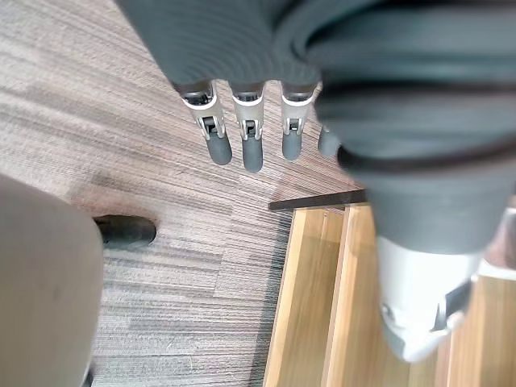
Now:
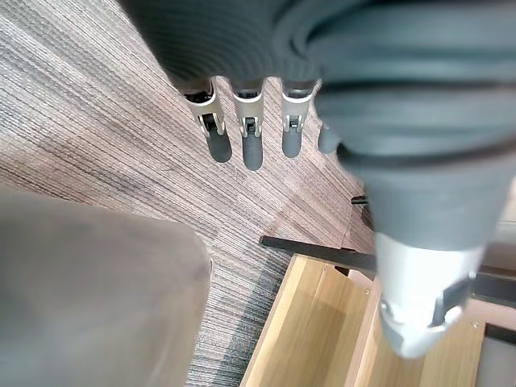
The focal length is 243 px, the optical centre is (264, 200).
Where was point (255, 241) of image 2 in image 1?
[265, 208]
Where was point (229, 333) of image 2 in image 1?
[264, 280]
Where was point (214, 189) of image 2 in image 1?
[218, 178]
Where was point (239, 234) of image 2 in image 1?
[250, 206]
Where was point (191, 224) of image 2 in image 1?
[210, 208]
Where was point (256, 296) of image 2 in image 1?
[278, 249]
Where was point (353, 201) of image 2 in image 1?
hidden
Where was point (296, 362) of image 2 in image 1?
[316, 288]
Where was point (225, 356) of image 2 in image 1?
[266, 297]
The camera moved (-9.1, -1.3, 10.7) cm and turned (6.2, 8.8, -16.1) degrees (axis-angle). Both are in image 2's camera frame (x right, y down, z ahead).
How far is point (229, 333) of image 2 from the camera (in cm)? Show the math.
Same point in image 1: (264, 280)
Lens distortion: small
Corrected for the turn = (264, 280) rotated by (-6.2, -8.8, 16.1) degrees = (198, 303)
Shift in x = 198 - 229 = -31 px
Pixels from centre = 198 - 264 = -66 px
Depth = (focal length * move right - pixels from centre * move ahead) / shift = (243 * (-9.1) - (-66) * 10.7) / (-31) = (-2211.3 - (-706.2)) / (-31) = -1505.1 / (-31) = 48.6 cm
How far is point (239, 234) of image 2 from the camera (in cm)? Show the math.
Same point in image 1: (250, 206)
Lens distortion: small
Corrected for the turn = (250, 206) rotated by (-6.2, -8.8, 16.1) degrees = (207, 223)
Shift in x = 207 - 239 = -32 px
Pixels from centre = 207 - 264 = -57 px
Depth = (focal length * move right - pixels from centre * move ahead) / shift = (243 * (-9.1) - (-57) * 10.7) / (-32) = (-2211.3 - (-609.9)) / (-32) = -1601.4 / (-32) = 50.0 cm
